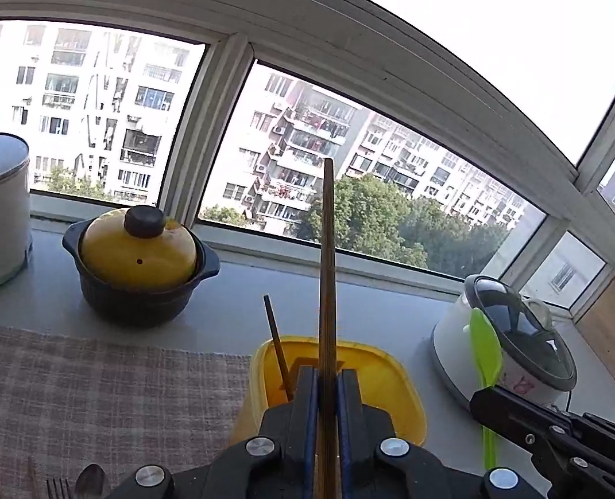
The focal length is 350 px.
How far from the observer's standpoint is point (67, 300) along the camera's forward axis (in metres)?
0.367

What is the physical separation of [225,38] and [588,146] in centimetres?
92.7

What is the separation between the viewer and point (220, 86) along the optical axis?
1.400ft

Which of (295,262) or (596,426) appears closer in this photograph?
(596,426)

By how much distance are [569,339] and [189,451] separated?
4.490 feet

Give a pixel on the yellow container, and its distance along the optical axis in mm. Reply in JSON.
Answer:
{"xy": [403, 385], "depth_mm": 294}

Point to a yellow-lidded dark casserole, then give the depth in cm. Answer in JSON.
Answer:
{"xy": [140, 264], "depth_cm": 34.7}

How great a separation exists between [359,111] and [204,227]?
1.057 feet

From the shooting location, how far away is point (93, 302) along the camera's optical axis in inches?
13.94

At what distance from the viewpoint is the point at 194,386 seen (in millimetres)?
355

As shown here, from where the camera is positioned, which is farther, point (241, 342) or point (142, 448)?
point (241, 342)

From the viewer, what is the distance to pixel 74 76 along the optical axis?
386mm

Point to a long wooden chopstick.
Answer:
[328, 271]

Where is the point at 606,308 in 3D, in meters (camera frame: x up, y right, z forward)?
(-0.213, 1.264, 1.091)

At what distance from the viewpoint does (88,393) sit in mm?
287

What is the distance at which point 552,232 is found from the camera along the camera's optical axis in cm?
80.2

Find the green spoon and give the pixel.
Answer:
(486, 362)

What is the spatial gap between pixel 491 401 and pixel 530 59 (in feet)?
2.351

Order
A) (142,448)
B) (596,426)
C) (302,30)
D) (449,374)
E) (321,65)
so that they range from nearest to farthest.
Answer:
(596,426) < (142,448) < (302,30) < (321,65) < (449,374)

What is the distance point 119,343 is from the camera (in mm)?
357

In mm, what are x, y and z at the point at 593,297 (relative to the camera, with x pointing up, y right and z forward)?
(-170, 1232, 1153)
